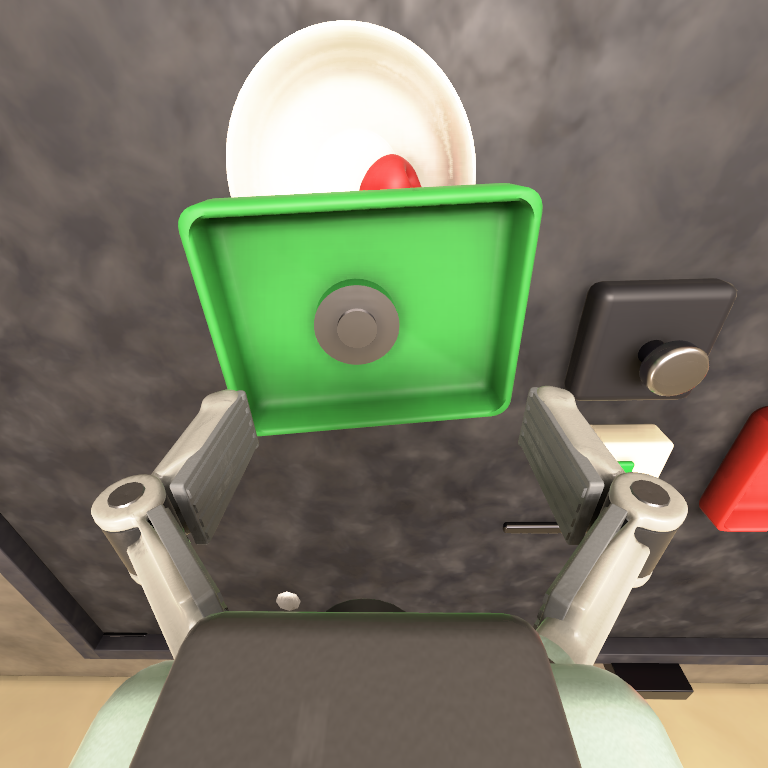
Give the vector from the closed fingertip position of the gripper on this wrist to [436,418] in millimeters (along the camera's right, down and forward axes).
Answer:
(34, 12, 118)

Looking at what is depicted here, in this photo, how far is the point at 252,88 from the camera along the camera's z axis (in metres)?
0.192

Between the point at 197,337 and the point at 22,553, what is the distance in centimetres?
41.8

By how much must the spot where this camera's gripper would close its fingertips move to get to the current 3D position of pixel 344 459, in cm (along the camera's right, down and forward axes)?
(-4.2, 6.7, 25.8)

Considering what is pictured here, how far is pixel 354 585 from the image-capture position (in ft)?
1.700

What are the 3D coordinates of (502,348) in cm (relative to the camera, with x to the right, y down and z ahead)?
(7.7, -2.3, 24.5)

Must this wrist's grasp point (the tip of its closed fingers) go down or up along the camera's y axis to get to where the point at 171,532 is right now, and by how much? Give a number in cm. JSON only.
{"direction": "down", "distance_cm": 2.1}

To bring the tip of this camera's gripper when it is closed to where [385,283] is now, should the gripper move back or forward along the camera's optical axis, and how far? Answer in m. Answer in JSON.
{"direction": "forward", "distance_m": 0.095}

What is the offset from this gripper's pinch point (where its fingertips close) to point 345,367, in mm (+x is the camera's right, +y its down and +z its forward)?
(-27, -23, 123)

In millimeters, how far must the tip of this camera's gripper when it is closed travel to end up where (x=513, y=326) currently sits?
125

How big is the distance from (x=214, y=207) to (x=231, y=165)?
0.167ft

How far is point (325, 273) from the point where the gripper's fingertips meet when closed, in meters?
0.123

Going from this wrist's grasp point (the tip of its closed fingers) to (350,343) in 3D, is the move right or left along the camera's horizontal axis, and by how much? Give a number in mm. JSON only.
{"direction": "left", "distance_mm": 21}

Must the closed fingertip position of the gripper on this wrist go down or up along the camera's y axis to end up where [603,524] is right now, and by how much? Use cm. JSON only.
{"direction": "down", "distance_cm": 1.9}

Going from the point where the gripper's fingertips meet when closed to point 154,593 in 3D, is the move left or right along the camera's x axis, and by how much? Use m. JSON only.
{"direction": "left", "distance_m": 0.048}

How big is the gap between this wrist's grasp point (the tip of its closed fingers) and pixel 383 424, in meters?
0.118

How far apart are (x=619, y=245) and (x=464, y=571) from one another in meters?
0.416

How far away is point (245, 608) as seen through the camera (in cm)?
55.6

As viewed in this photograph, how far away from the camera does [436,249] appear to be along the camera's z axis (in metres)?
0.223

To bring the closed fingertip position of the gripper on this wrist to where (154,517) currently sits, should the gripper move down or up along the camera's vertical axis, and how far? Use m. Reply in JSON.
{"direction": "down", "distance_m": 0.019}
